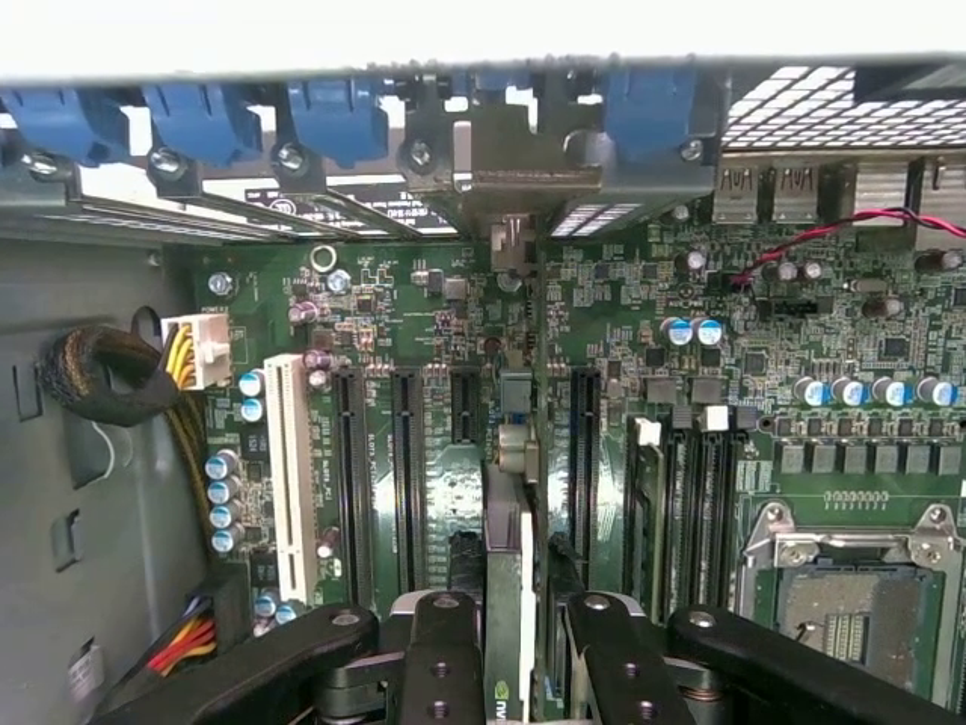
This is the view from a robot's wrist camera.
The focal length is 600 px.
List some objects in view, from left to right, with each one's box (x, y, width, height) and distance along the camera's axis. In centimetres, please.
blue plastic clip: [0, 89, 130, 77], 8.2 cm
black cable bundle: [39, 325, 141, 102], 14.7 cm
blue plastic clip: [142, 83, 121, 85], 8.0 cm
white power connector: [162, 313, 69, 77], 19.3 cm
green computer motherboard: [193, 225, 773, 483], 20.4 cm
blue silver capacitor: [204, 449, 34, 30], 20.8 cm
blue silver capacitor: [207, 476, 33, 28], 20.9 cm
blue silver capacitor: [208, 500, 34, 29], 21.0 cm
blue silver capacitor: [211, 524, 34, 30], 21.1 cm
blue silver capacitor: [254, 589, 25, 30], 21.7 cm
white expansion slot: [264, 353, 53, 251], 19.8 cm
blue silver capacitor: [275, 600, 30, 25], 21.7 cm
blue plastic clip: [287, 79, 101, 90], 7.9 cm
black expansion slot: [332, 369, 42, 240], 21.3 cm
black expansion slot: [391, 369, 38, 223], 20.6 cm
black expansion slot: [450, 369, 31, 75], 20.2 cm
black expansion slot: [569, 367, 33, 219], 20.2 cm
blue plastic clip: [602, 66, 94, 97], 7.7 cm
blue silver capacitor: [693, 317, 31, 30], 19.4 cm
red black wire: [731, 207, 235, 80], 18.7 cm

